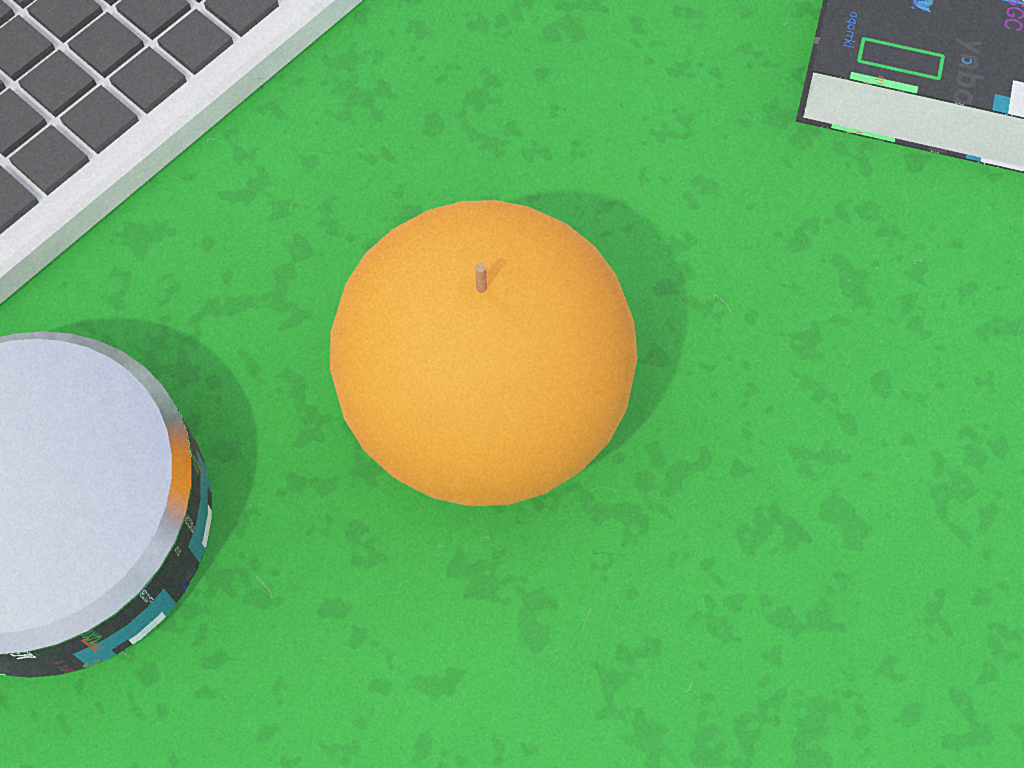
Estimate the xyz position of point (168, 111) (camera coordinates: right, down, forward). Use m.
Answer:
(-0.102, -0.081, 0.411)

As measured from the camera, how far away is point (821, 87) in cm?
41.2

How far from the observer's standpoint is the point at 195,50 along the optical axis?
1.367 feet

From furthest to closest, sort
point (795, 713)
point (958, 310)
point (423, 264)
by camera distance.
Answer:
point (958, 310) > point (795, 713) > point (423, 264)

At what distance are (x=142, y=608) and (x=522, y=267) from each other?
127 mm

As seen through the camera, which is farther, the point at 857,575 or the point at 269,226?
the point at 269,226

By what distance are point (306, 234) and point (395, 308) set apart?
0.313ft

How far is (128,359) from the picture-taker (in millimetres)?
359

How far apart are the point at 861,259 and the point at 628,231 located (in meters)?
0.069

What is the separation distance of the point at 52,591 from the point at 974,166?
0.951 ft

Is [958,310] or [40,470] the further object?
[958,310]

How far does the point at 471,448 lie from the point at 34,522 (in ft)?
0.359

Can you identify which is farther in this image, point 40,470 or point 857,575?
point 857,575

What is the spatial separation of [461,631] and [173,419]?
0.303 ft

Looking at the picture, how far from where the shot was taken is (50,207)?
398mm

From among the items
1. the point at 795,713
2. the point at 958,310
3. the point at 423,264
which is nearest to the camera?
the point at 423,264

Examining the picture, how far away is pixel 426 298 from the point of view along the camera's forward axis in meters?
0.323

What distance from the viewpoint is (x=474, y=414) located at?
32.0cm

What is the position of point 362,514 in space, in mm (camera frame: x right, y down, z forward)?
(-41, 35, 376)

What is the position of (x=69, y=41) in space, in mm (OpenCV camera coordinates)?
(-133, -103, 418)

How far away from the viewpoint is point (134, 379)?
0.353 m

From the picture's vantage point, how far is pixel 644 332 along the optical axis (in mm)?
398

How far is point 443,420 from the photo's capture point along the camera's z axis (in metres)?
0.322
